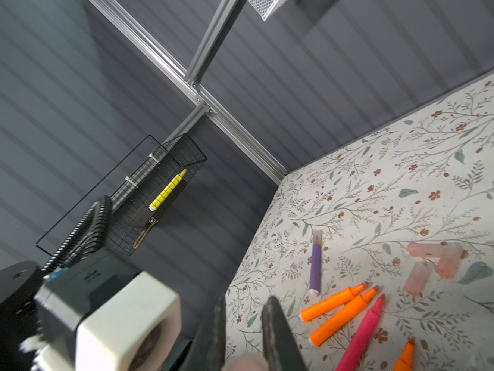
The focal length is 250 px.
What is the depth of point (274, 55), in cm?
66.0
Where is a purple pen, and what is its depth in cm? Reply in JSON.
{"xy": [315, 281], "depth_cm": 42.9}
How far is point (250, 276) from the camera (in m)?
0.635
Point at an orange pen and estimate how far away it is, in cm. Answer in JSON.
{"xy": [342, 297], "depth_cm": 36.2}
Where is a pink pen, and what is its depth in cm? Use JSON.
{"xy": [359, 342], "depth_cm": 30.2}
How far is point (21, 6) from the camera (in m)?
0.685
